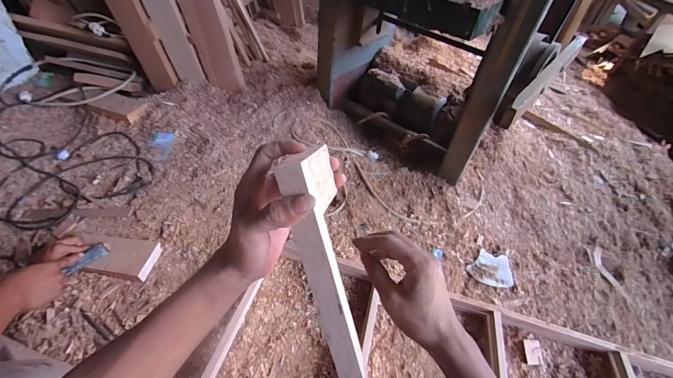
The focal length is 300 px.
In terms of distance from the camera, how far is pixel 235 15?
4.182 feet

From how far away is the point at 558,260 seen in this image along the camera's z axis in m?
0.91

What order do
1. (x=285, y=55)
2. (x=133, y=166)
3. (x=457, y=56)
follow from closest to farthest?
(x=133, y=166) < (x=285, y=55) < (x=457, y=56)

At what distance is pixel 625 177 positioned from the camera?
46.50 inches

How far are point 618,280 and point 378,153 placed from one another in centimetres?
81.9

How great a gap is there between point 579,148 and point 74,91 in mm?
2051

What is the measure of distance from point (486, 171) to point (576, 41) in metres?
0.48

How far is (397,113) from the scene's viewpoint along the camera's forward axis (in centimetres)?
120.5

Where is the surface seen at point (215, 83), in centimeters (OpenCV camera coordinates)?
(-49.4, -43.4, 124.0)

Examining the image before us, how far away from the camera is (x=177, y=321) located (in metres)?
0.26

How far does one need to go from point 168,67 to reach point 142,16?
184 millimetres

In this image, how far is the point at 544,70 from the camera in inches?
32.81

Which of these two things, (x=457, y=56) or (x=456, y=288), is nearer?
(x=456, y=288)

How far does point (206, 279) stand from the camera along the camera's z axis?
0.875 feet

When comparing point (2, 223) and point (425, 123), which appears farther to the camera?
point (425, 123)

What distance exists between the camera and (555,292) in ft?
2.75

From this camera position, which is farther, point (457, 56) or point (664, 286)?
point (457, 56)

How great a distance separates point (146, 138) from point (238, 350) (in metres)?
0.82

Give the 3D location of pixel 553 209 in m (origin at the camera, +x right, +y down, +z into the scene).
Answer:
(0.746, 0.070, 1.044)

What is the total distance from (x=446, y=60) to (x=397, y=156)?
3.032 feet

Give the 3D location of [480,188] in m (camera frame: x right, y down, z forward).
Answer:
(0.493, -0.001, 1.036)

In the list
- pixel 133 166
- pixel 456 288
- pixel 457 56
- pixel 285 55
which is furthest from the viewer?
pixel 457 56

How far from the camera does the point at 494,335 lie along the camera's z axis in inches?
27.73
